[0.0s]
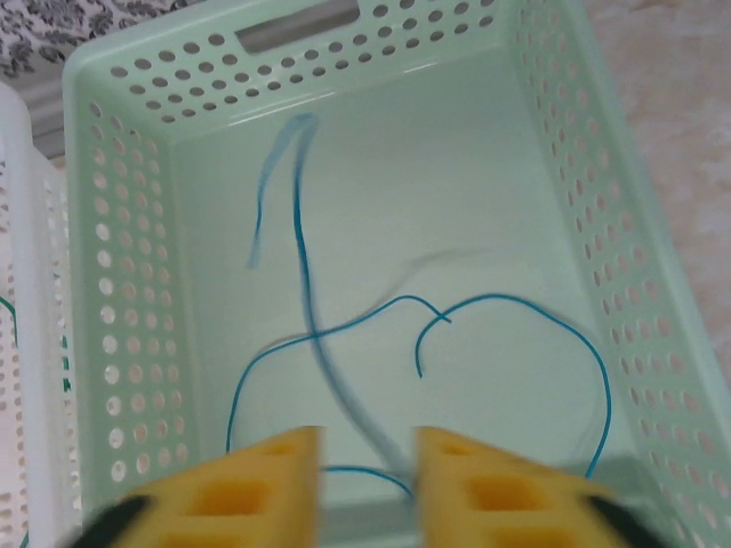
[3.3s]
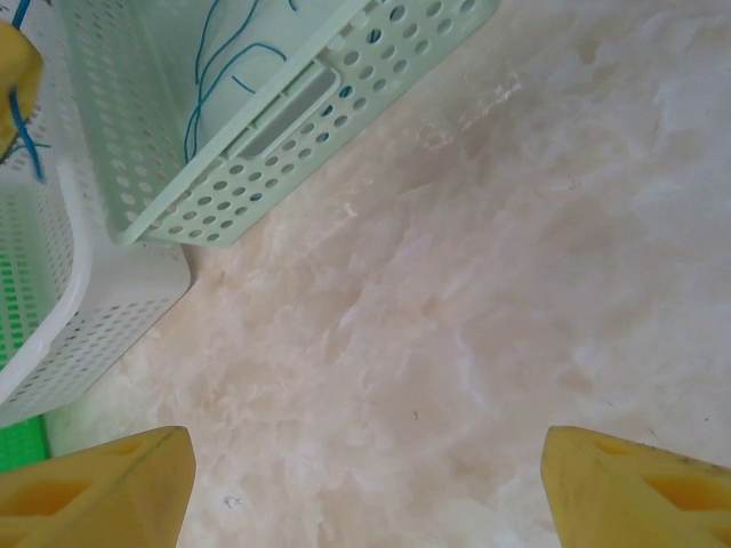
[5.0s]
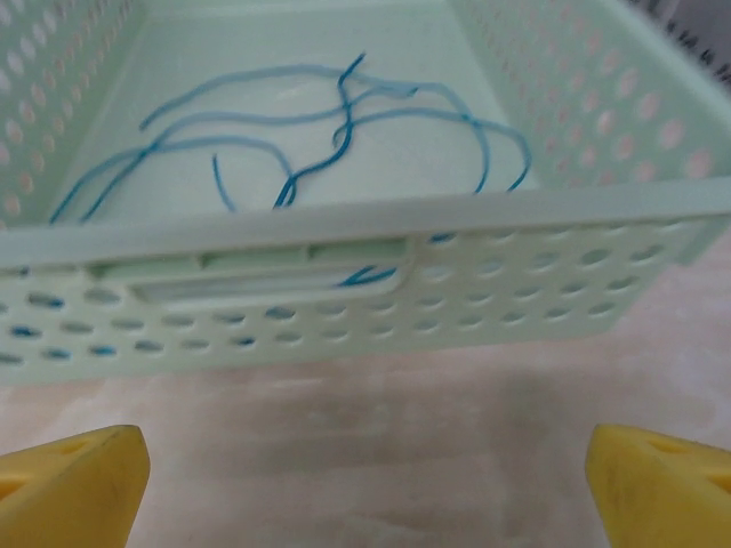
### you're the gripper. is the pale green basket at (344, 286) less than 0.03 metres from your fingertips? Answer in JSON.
{"estimate": false}

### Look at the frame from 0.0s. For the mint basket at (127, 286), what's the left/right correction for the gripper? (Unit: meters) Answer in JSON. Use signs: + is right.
{"right_m": -0.126}

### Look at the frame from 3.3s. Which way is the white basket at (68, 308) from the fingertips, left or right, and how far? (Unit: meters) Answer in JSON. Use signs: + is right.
{"right_m": -0.157}

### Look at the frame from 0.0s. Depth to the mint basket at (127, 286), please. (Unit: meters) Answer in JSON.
{"estimate_m": 0.237}

